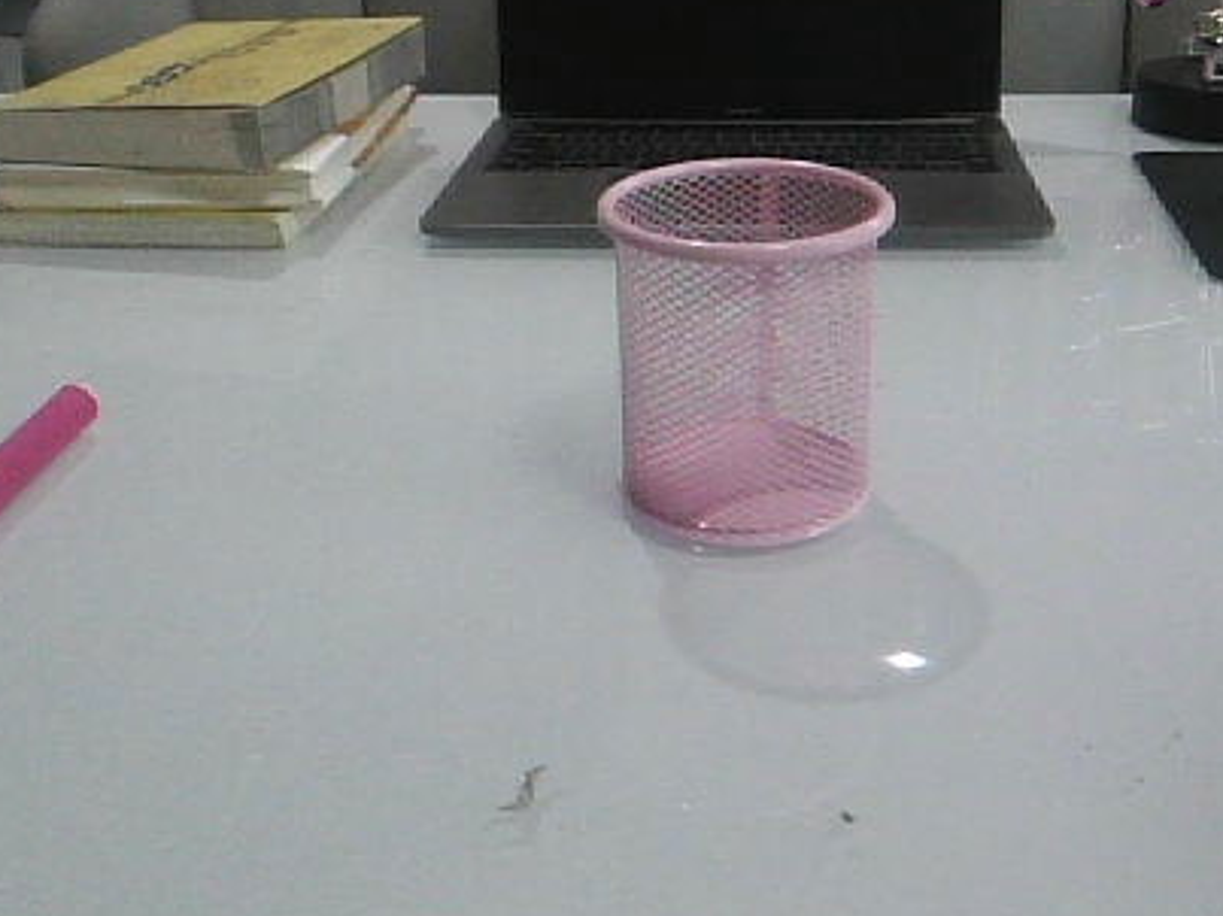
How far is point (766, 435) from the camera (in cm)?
43.8
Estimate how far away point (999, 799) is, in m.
0.356
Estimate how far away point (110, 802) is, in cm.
35.6
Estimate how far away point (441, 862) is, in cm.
33.7
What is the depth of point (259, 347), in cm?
60.8
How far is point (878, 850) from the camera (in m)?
0.340
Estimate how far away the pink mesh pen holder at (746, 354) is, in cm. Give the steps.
Edges: (746, 159), (746, 550)
Actual span ~ 13.0 cm
Span in pixels = 550 - 159 = 391 px
Focal length ~ 1490 px
Depth = focal length * actual span / span in pixels = 1490 * 13.0 / 391 = 49.5 cm
